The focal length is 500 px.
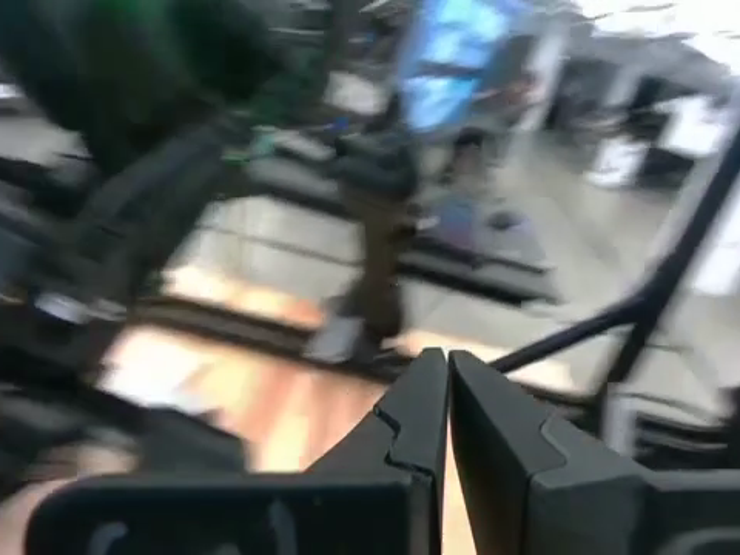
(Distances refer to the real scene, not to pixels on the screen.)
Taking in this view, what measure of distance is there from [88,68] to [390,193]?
0.37m

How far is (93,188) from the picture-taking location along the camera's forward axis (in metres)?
0.18

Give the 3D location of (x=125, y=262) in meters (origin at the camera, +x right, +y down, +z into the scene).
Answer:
(-0.085, -0.005, 0.180)

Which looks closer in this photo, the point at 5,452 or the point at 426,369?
the point at 426,369

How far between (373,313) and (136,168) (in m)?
0.52

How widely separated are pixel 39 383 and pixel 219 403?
0.49 metres

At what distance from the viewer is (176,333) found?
746 millimetres

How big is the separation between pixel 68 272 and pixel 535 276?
110.7cm

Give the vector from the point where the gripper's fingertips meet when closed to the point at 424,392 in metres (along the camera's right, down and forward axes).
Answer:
(-0.008, -0.001, -0.027)

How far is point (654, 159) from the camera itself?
4117 mm

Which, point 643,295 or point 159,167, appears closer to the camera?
point 159,167

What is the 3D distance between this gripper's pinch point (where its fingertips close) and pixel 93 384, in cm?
13.9

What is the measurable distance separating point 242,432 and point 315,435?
0.09 meters

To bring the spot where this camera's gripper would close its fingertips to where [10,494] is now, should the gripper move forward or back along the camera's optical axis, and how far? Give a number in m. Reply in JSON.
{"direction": "forward", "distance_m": 0.060}

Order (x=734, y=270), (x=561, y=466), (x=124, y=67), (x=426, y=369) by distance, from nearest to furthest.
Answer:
(x=561, y=466)
(x=426, y=369)
(x=124, y=67)
(x=734, y=270)

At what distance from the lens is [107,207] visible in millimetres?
177

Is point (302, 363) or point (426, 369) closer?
point (426, 369)

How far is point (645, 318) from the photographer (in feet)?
2.24

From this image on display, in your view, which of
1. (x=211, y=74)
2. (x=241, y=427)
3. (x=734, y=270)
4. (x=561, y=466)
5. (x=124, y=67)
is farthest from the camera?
(x=734, y=270)

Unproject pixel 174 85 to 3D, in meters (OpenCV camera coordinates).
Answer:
(-0.067, -0.066, 0.176)

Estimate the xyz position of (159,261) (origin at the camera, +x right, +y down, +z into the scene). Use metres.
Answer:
(-0.079, -0.006, 0.194)

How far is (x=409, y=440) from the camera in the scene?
65 mm

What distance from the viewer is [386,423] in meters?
0.07

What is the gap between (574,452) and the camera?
60 mm

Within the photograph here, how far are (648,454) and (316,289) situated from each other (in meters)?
2.03

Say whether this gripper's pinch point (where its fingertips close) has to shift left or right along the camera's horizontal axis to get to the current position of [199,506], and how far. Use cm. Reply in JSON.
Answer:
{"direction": "left", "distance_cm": 2.9}

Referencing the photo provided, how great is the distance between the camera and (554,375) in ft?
2.80
